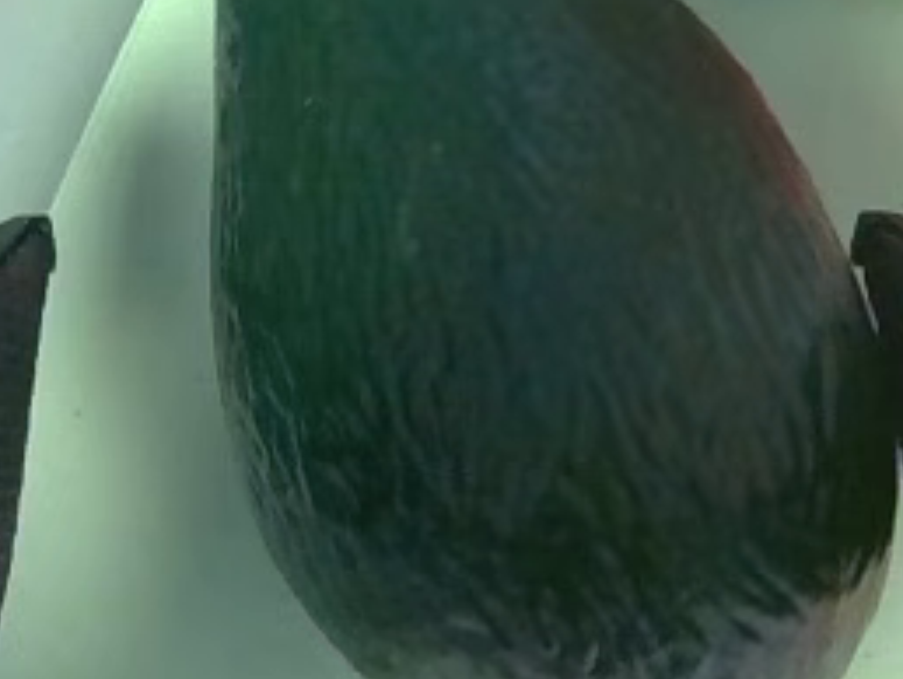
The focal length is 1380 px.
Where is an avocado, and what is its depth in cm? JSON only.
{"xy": [540, 432], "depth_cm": 10.4}
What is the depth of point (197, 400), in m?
0.153
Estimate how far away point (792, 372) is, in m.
0.106
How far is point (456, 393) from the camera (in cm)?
10.7
